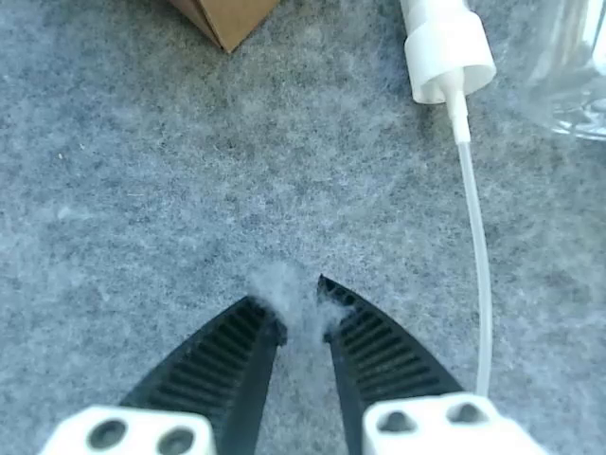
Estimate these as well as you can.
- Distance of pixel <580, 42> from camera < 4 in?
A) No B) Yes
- A
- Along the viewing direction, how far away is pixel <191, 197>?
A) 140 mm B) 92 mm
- A
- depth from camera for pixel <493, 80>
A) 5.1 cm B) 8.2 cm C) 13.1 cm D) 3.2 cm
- C
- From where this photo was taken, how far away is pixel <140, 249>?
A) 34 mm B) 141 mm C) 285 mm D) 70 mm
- B
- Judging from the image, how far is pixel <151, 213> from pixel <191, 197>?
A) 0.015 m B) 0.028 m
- A
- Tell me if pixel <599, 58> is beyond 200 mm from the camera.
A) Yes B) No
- B
